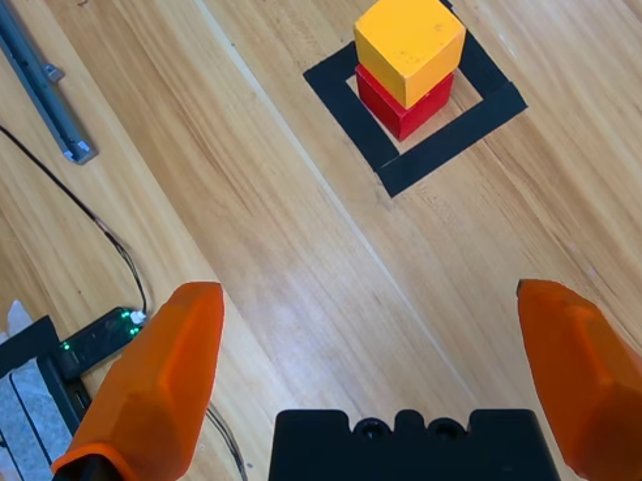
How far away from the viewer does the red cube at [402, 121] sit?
Approx. 29.5 centimeters
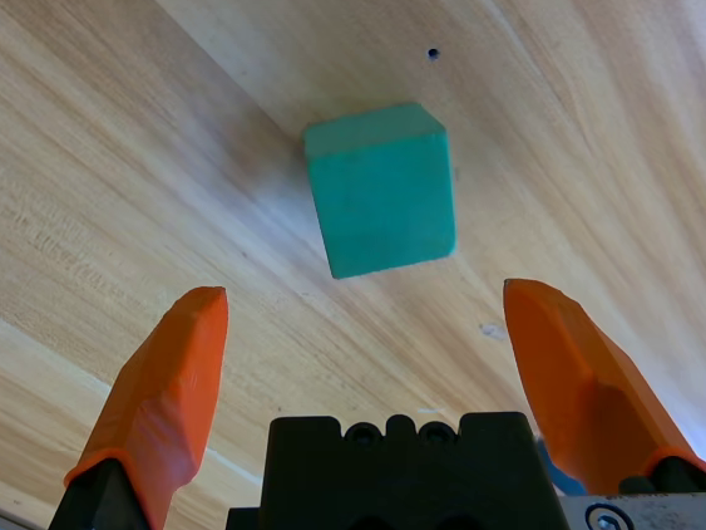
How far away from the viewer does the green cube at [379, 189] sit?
Approx. 14.3 centimeters
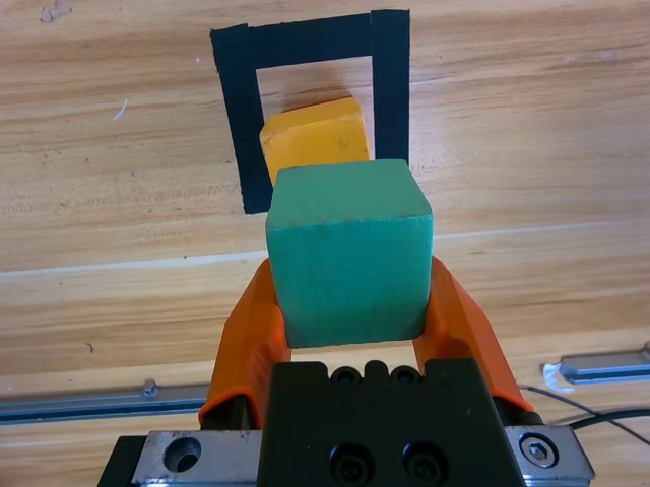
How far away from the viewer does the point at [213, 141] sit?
Approx. 23.1 centimeters
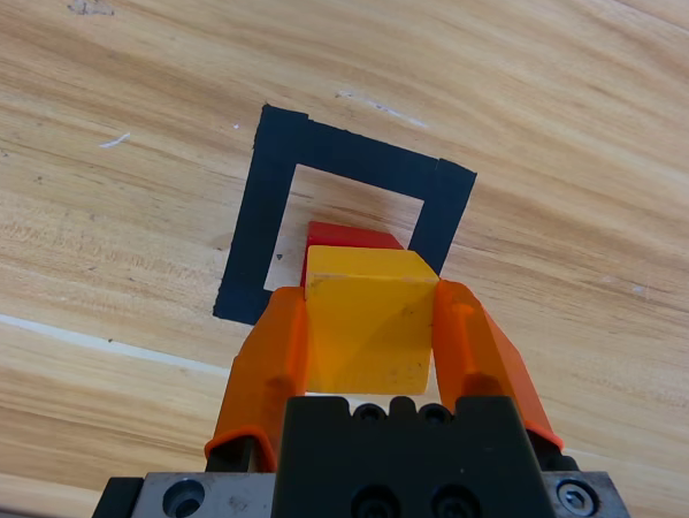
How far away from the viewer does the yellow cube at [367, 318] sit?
Approx. 13.9 centimeters
